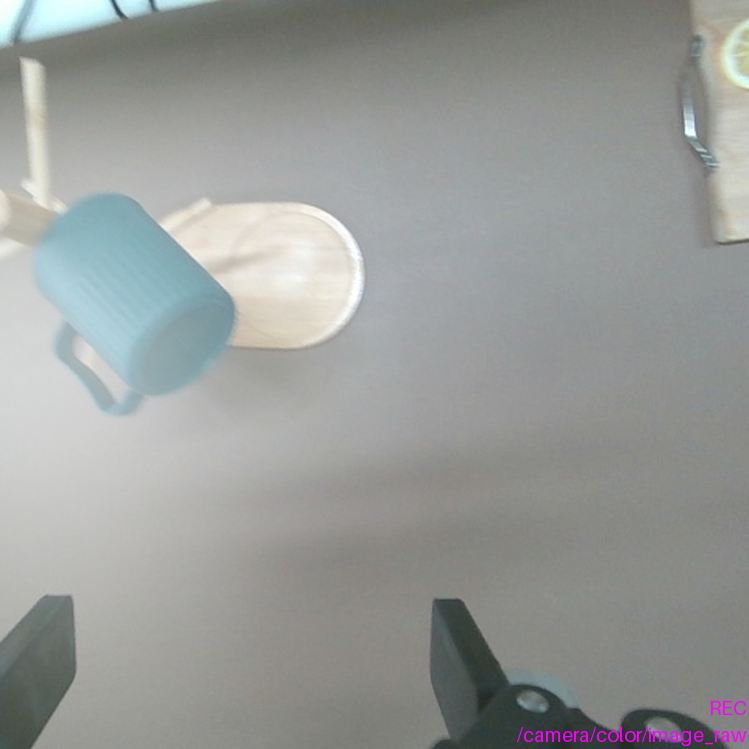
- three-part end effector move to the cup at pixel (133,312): Left: 7 cm, up: 8 cm, forward: 16 cm
